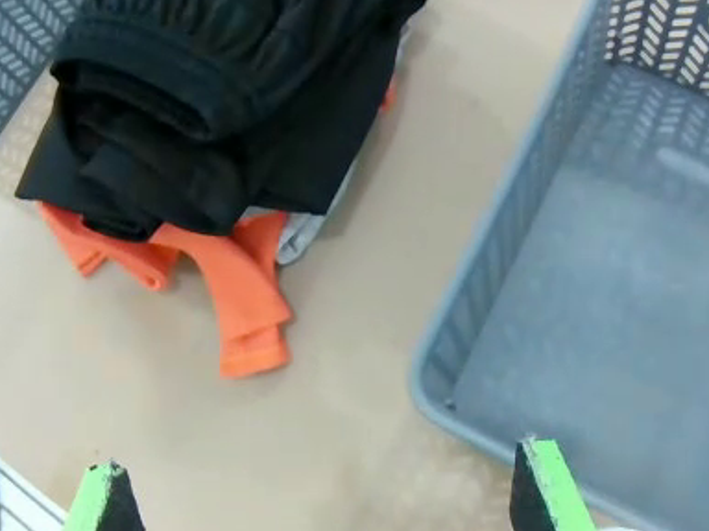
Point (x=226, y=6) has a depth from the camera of 361 mm.
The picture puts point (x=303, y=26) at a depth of 372 mm.
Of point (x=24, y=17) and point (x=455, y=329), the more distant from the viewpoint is point (x=24, y=17).
